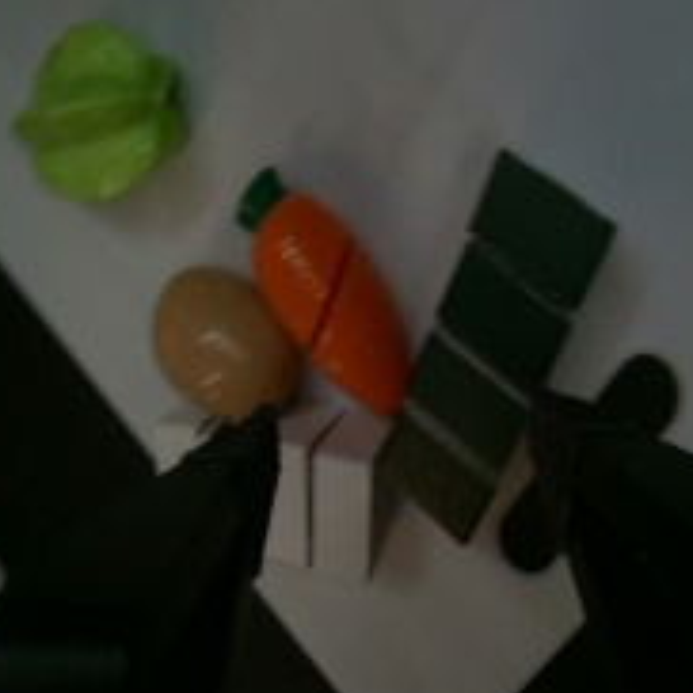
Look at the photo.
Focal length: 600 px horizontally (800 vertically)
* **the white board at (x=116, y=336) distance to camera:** 29.5 cm
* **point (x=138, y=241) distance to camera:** 28.1 cm
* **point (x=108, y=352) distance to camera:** 29.8 cm
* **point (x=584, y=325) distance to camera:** 20.6 cm
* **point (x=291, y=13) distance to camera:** 23.5 cm
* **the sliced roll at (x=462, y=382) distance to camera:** 18.7 cm
